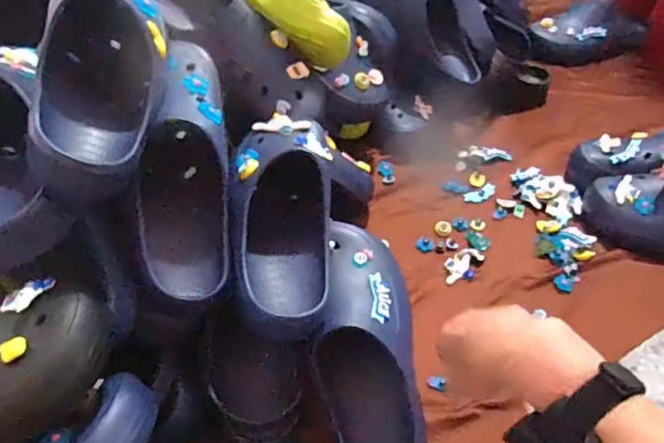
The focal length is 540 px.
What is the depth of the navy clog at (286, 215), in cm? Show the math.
Edges: (279, 115), (279, 341)
Real span ≈ 22.5 cm
Apparent span = 341 − 115 = 226 px
Depth = focal length × real span / apparent span = 540 × 22.5 / 226 = 53.8 cm
